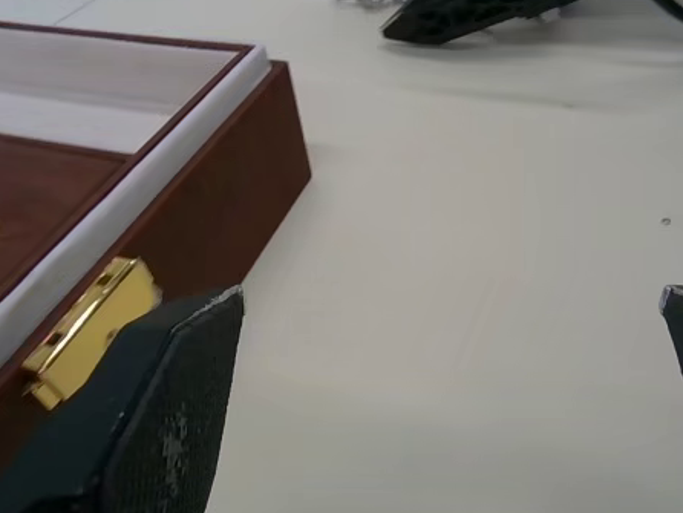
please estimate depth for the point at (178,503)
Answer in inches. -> 2.9 in
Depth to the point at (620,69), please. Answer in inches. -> 10.3 in
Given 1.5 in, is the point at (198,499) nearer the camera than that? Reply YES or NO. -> NO
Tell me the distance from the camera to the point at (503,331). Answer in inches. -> 6.9 in
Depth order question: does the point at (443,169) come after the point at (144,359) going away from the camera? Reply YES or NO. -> YES
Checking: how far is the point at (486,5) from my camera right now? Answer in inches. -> 10.8 in
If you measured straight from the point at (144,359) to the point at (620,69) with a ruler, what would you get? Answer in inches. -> 10.2 in
